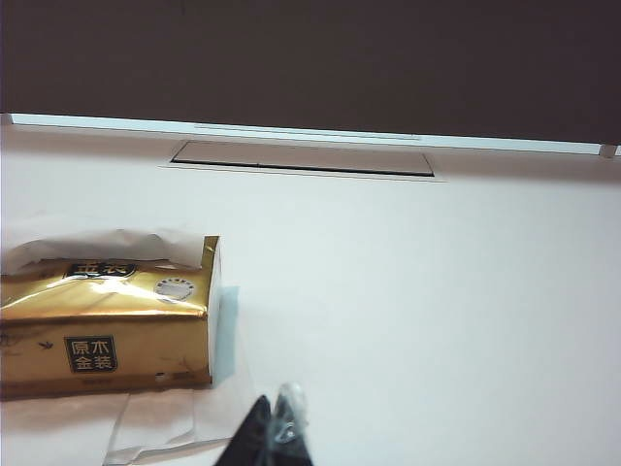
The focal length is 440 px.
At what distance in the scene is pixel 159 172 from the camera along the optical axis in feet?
1.915

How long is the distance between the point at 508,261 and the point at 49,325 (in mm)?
386

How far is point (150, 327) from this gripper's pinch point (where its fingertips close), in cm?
17.9

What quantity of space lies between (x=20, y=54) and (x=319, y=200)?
1.711 feet

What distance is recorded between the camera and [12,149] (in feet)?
2.074

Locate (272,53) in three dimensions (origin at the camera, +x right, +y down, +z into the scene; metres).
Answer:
(-0.065, -0.263, 0.655)

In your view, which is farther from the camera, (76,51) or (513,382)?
(76,51)

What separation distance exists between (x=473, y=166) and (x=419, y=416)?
47.3cm

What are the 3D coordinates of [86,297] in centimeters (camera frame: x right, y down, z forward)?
(-13.1, 3.8, 25.4)

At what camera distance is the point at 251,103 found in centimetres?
69.3

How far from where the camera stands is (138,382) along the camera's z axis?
268mm

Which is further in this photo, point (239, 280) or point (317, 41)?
point (317, 41)

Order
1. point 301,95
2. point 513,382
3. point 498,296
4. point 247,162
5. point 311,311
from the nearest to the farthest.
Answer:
point 513,382, point 311,311, point 498,296, point 247,162, point 301,95

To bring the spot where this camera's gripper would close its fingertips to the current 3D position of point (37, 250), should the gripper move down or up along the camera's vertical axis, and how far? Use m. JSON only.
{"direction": "up", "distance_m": 0.025}

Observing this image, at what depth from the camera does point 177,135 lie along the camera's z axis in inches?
28.34

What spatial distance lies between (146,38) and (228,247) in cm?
40.3

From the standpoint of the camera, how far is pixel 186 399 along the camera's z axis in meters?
0.271

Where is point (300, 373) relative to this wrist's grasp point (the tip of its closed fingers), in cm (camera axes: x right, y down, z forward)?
(-0.2, 5.8, 20.1)

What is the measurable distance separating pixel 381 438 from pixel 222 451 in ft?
0.296

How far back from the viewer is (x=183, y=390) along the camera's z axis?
0.277 metres

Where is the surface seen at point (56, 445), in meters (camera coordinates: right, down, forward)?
(-0.142, 0.117, 0.241)

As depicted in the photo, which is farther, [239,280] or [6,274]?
[239,280]

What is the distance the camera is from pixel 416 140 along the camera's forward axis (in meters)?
0.732

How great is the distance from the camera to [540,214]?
0.530m

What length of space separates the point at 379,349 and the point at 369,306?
0.050 metres

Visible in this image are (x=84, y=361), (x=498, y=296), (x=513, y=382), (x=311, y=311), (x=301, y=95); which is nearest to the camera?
(x=84, y=361)

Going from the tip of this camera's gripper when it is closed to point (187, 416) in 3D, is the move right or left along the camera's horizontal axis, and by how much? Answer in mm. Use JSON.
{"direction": "left", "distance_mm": 66}
